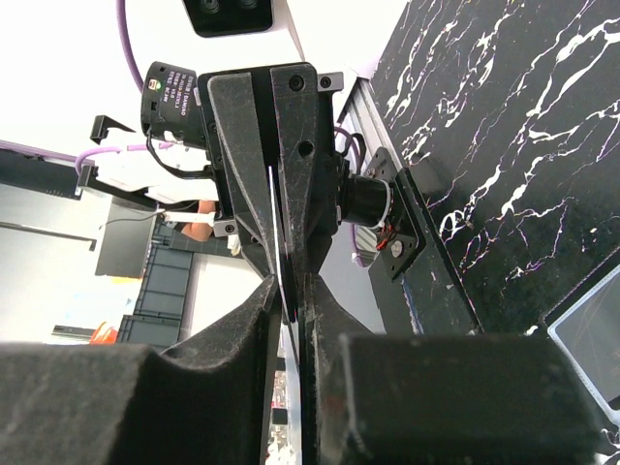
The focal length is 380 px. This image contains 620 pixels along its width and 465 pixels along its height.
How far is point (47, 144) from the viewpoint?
30.91 inches

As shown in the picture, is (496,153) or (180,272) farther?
(180,272)

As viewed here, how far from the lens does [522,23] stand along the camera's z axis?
0.33 meters

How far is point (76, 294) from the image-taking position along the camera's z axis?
2578 millimetres

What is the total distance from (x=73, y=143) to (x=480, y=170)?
79.1 cm

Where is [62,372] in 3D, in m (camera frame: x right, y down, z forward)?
(-0.021, 0.011, 0.032)

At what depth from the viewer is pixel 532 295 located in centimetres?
27.1

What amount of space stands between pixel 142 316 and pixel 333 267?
2299 millimetres

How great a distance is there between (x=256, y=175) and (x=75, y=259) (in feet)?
9.93

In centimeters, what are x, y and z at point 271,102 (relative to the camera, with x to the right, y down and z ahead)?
(-1.9, -6.5, 18.5)

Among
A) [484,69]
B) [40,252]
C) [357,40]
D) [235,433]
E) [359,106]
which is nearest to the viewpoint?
[235,433]

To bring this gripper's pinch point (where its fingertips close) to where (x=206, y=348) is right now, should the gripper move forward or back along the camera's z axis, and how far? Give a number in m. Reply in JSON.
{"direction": "back", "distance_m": 0.076}

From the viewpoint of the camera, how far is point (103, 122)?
442 mm

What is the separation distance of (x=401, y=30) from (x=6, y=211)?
10.313 ft

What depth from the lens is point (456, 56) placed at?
418 millimetres

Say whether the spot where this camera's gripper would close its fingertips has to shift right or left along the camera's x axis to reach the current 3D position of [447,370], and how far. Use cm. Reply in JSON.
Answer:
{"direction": "right", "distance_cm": 2.0}

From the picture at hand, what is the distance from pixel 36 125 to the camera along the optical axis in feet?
2.45

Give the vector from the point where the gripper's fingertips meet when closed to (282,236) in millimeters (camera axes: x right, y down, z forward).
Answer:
(-4, -16, 21)

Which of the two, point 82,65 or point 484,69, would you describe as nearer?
point 484,69

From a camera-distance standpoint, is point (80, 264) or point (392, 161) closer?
point (392, 161)

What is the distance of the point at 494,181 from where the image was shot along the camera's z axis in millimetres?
329

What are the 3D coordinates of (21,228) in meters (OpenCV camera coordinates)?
(-2.046, -0.057, 2.668)

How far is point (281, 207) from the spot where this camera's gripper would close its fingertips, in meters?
0.04

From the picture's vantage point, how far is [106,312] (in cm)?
257.8

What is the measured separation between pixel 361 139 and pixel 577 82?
1.183 ft

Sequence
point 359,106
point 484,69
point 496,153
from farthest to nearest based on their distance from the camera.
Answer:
1. point 359,106
2. point 484,69
3. point 496,153

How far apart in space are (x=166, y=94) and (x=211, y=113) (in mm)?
86
